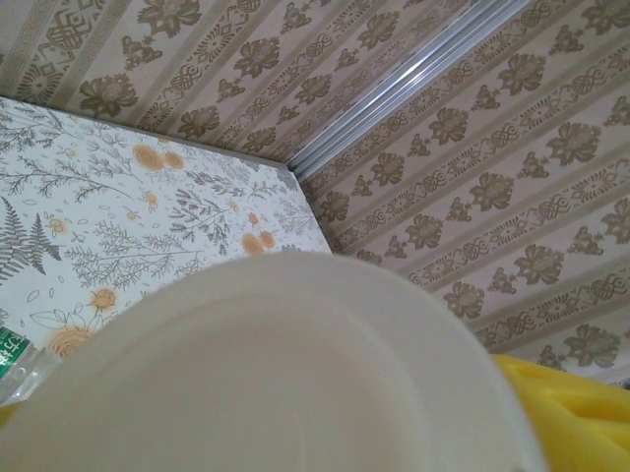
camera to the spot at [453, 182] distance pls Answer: 26.7 in
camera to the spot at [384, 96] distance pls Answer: 28.4 in
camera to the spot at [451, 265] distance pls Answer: 26.9 in
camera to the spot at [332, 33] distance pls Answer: 21.3 in
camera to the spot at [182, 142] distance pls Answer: 22.7 in
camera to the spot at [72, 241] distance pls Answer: 13.9 in
